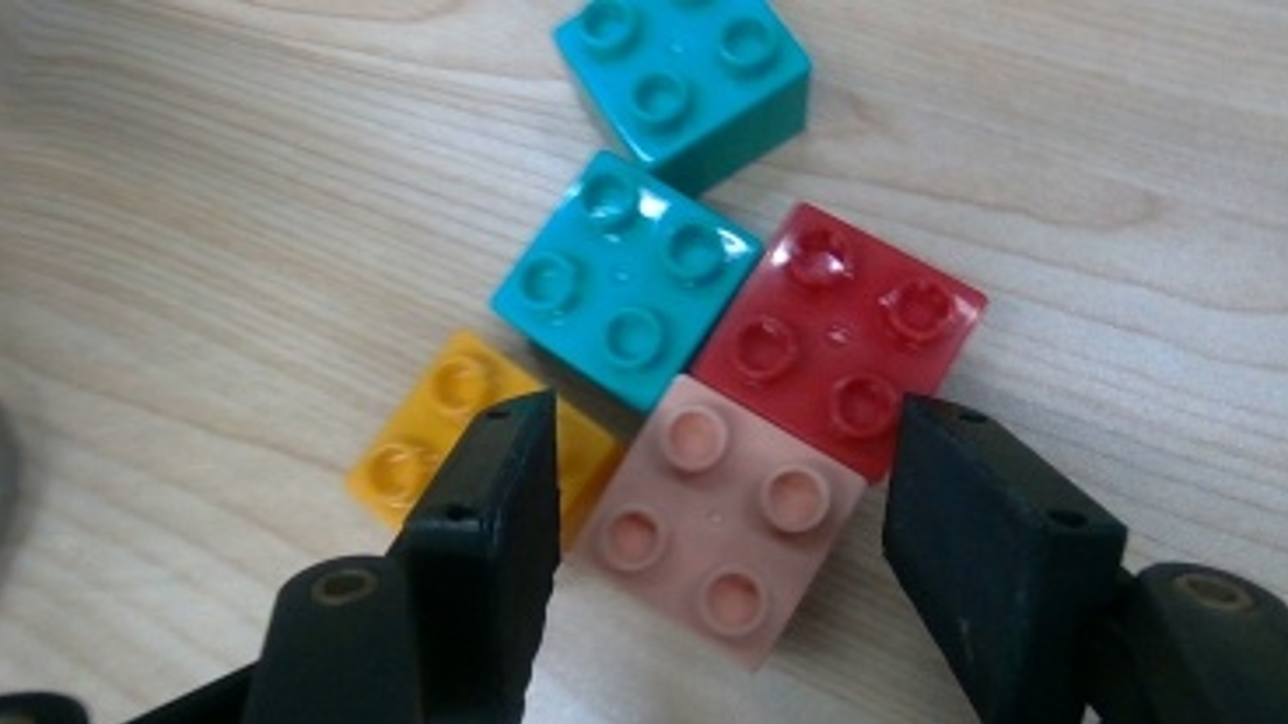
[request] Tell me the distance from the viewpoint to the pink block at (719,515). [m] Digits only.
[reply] 0.109
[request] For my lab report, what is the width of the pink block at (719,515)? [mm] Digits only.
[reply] 31
